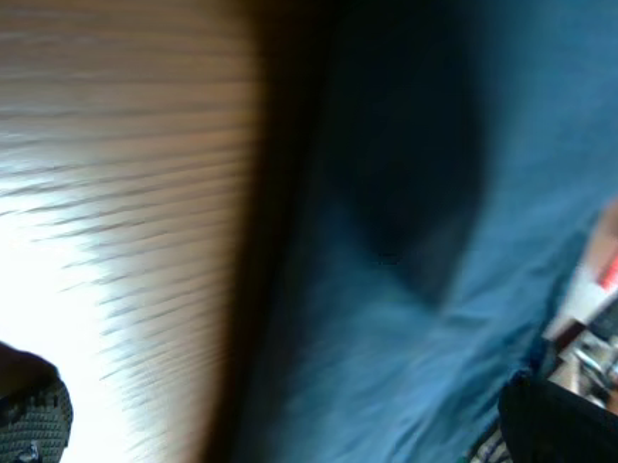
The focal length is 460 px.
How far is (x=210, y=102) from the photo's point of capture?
8.4 centimetres

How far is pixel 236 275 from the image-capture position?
11.5cm

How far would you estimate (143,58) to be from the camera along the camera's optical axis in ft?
0.236

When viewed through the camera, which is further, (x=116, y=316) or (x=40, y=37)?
(x=116, y=316)

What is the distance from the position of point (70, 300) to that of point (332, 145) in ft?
0.198

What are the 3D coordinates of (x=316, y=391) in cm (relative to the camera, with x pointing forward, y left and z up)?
(12.0, -0.2, -4.2)

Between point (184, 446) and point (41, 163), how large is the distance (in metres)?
0.105

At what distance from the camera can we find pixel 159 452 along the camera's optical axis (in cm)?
13.2

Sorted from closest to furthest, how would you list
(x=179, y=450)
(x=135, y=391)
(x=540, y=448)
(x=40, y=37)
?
(x=40, y=37) → (x=540, y=448) → (x=135, y=391) → (x=179, y=450)

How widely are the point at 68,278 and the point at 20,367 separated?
0.069 ft

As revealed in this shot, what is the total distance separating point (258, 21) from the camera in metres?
0.083

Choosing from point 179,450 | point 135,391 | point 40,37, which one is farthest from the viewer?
point 179,450

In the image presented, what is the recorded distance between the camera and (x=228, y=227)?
105 mm

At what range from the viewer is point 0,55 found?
0.192ft

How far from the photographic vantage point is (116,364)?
0.336ft

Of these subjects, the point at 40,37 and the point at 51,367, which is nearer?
the point at 40,37

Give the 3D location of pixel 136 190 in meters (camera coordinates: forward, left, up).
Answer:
(0.083, 0.032, 0.008)

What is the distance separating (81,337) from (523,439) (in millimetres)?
89

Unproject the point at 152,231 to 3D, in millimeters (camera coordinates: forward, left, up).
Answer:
(90, 31, 0)

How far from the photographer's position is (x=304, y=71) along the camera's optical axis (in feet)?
0.315

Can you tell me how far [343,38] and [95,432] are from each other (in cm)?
10.7

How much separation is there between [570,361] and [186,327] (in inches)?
24.11

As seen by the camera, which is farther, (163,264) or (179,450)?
(179,450)
